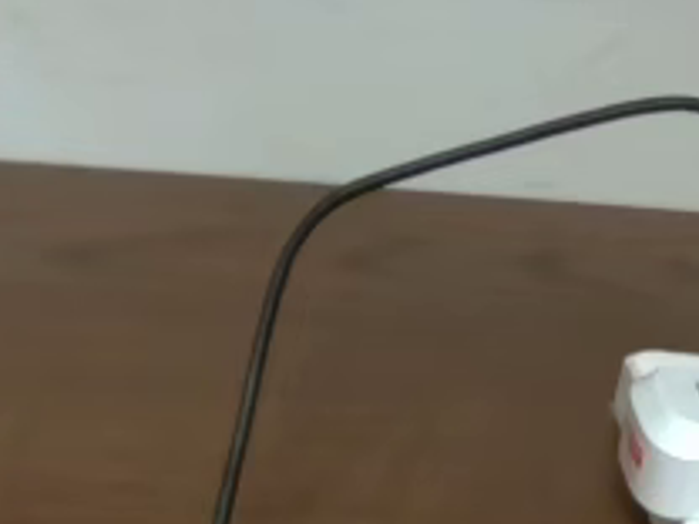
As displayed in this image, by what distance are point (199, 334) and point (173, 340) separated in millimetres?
11

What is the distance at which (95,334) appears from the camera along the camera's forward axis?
1.515ft

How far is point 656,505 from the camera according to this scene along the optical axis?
1.101 ft

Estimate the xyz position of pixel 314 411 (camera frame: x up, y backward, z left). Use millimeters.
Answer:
(-58, -419, 13)

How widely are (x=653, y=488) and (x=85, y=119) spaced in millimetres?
398

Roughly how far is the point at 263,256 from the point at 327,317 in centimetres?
6.3

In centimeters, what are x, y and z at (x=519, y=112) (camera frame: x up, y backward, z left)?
(8.2, -61.2, -9.6)

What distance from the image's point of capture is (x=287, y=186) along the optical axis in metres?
0.61

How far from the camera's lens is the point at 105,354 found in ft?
1.47

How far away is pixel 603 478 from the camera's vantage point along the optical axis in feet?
1.27

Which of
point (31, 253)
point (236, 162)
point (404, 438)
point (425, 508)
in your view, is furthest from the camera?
point (236, 162)

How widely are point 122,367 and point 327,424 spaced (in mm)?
89

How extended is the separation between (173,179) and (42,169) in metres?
0.07

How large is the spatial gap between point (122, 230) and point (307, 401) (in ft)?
0.57

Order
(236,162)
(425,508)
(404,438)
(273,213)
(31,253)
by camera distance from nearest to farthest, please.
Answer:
(425,508)
(404,438)
(31,253)
(273,213)
(236,162)

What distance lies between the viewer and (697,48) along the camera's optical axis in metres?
0.59

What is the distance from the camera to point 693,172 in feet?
2.05

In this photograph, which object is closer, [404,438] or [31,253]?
[404,438]

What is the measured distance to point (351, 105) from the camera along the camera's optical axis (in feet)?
2.01

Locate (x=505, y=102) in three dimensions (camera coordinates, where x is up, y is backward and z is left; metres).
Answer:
(0.087, -0.609, -0.088)

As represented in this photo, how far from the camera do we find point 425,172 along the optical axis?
59.3 cm

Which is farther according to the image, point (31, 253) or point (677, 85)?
point (677, 85)
